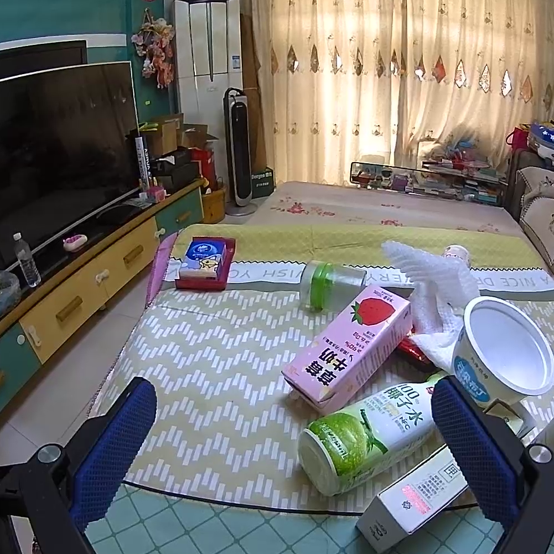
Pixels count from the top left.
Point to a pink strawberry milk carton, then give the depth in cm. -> [348, 347], 28.0 centimeters
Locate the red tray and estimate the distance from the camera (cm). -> [227, 264], 48.5 centimeters
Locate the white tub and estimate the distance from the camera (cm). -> [505, 347], 23.6 centimeters
